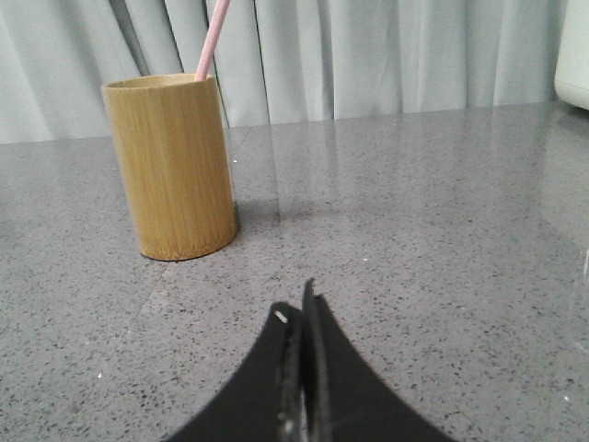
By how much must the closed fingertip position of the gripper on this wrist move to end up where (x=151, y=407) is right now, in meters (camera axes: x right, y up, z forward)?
(-0.070, -0.062, 0.101)

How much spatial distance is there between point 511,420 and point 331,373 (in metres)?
0.154

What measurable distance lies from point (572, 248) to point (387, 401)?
0.990 feet

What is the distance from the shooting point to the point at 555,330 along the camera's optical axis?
9.46 inches

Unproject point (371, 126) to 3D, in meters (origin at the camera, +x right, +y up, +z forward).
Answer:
(0.121, 0.127, 0.689)

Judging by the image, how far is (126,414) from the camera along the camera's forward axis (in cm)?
21.5

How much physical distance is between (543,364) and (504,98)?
60.4 cm

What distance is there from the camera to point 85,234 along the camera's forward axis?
0.414 metres

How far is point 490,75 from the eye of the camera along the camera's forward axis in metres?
0.717

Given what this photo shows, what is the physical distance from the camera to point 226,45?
2.346 ft

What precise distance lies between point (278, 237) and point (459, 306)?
0.156 meters

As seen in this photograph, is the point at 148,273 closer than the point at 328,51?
Yes

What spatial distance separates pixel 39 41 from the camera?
2.375ft

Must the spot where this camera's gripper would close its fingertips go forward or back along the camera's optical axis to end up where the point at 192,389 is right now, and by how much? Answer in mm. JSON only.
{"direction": "forward", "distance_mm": 109}

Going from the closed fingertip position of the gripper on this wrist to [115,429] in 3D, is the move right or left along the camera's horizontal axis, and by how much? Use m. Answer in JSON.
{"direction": "left", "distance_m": 0.083}

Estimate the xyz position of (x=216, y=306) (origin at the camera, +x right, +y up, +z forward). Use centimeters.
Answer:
(-4.8, -6.1, 28.9)

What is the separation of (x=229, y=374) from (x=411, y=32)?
61.7 cm

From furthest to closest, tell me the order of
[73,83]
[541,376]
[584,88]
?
[73,83] → [584,88] → [541,376]

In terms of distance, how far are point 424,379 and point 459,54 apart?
0.607 metres

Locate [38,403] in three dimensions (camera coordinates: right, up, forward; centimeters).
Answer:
(-12.6, -9.6, 22.7)

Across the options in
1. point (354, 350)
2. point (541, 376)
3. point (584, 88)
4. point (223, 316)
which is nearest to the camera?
point (354, 350)

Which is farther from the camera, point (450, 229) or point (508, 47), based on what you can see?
point (508, 47)

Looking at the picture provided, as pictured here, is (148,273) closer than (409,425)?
No

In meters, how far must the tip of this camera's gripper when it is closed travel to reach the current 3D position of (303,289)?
0.180

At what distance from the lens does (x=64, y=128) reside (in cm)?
78.9

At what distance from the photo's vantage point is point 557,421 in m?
0.189

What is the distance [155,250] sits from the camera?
0.349m
